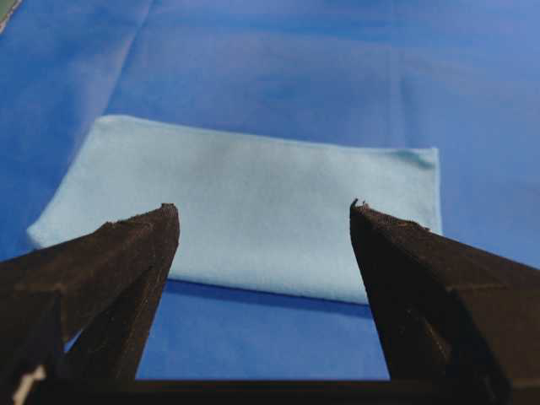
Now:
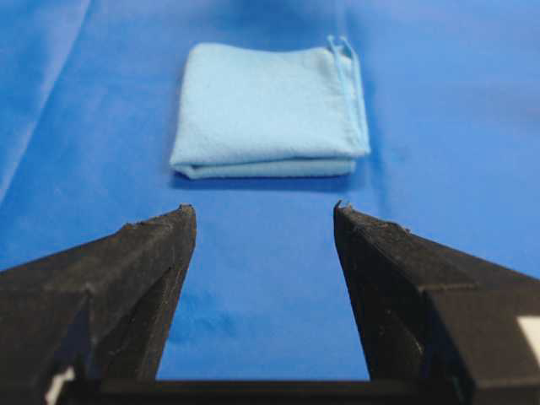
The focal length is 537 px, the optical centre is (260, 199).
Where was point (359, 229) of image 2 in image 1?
on the gripper
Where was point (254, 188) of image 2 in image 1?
[296, 305]
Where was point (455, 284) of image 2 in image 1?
on the gripper
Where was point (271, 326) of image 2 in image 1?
out of view
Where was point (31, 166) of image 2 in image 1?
hidden
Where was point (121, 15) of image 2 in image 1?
[159, 71]
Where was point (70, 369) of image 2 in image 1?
on the gripper
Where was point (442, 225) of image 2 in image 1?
hidden
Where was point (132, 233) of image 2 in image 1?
on the gripper
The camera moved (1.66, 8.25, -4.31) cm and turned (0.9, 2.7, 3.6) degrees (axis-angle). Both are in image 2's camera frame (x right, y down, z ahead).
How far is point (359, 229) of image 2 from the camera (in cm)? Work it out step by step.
Match in image 1: it moves with the camera, so can't triangulate
Depth ≈ 13.4 cm
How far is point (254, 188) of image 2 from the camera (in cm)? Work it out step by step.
Match in image 1: (296, 305)
Lens distortion: small
With the camera's turn undone = (296, 305) rotated by (-0.9, -2.7, -3.6) degrees = (278, 312)
Shift in y = 312 − 188 = 124 px
Pixels from centre = 312 − 199 = 113 px
Depth = (focal length × move down − pixels from centre × move ahead) ÷ shift = (537 × 8.25 − 113 × (-4.31)) ÷ 124 = (4430.25 − (-487.03)) ÷ 124 = 4917.28 ÷ 124 = 39.7 cm
